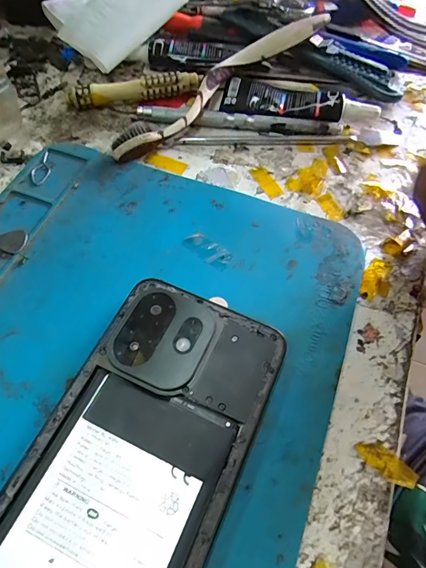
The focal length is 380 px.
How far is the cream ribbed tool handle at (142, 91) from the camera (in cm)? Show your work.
Opposite edges: (66, 100), (202, 80)
Physical span across the view: about 9.1 cm
Span in the image = sqrt((202 - 66)^2 + (100 - 80)^2) = 137 px
Distance from the camera = focal length * physical span / span in the image = 380 * 9.1 / 137 = 25.2 cm
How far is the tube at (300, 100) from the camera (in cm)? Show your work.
Opposite edges: (223, 94), (380, 108)
Physical span across the view: about 10.3 cm
Span in the image = sqrt((380 - 223)^2 + (108 - 94)^2) = 158 px
Distance from the camera = focal length * physical span / span in the image = 380 * 10.3 / 158 = 24.8 cm
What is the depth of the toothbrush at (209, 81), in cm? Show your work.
Opposite edges: (115, 160), (310, 16)
Physical span across the view: about 15.6 cm
Span in the image = sqrt((310 - 115)^2 + (160 - 16)^2) = 242 px
Distance from the camera = focal length * physical span / span in the image = 380 * 15.6 / 242 = 24.5 cm
